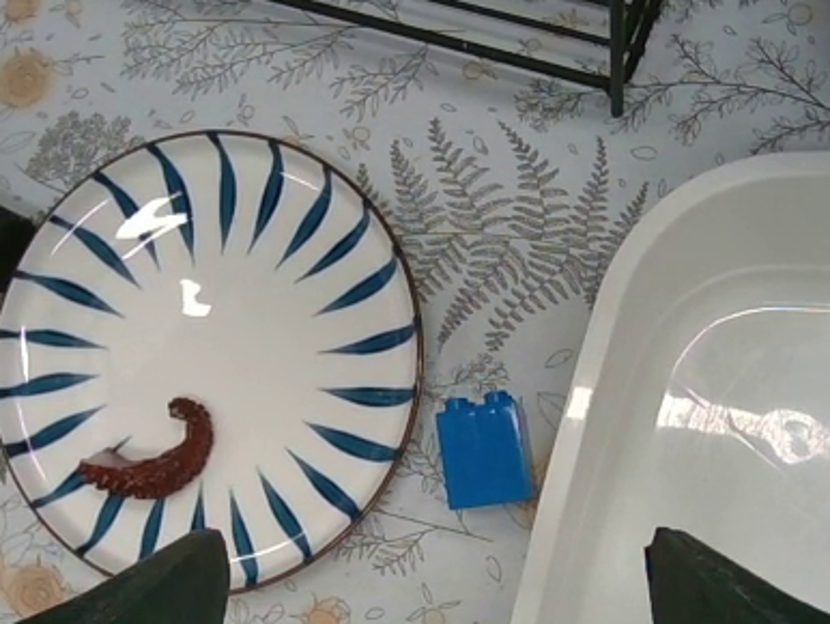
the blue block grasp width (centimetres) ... 3.3
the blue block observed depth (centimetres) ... 32.2
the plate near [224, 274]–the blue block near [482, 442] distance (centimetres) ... 14.5
